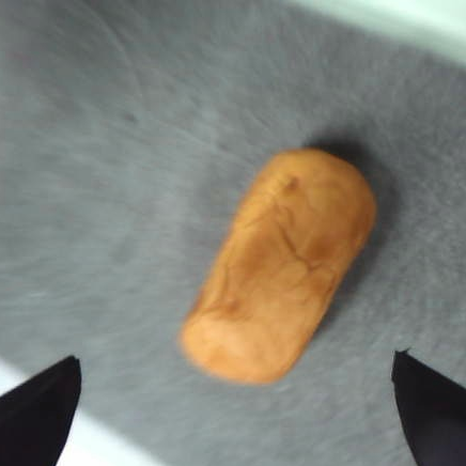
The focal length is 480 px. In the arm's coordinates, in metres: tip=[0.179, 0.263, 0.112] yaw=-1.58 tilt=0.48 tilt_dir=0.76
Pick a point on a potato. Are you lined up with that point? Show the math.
Potato: pixel (280, 267)
Spot straight below the gripper: (282, 337)
Offset right in the image ≈ 0.000 m
Offset up in the image ≈ 0.024 m
Image right, in the arm's axes = (cos(yaw), sin(yaw)) = (cos(-1.58), sin(-1.58)) = (-0.009, -1.000)
Image up, in the arm's axes = (-sin(yaw), cos(yaw)) = (1.000, -0.009)
Move = offset right * image right + offset up * image up = 0.000 * (-0.009, -1.000) + 0.024 * (1.000, -0.009) = (0.024, 0.000) m
Target = tip + move = (0.179, 0.263) + (0.024, 0.000) = (0.203, 0.263) m
Distance to move = sqrt(0.024^2 + 0.000^2) = 0.024 m
Lined up (within 0.02 m)? 0.024 >= 0.02, so no
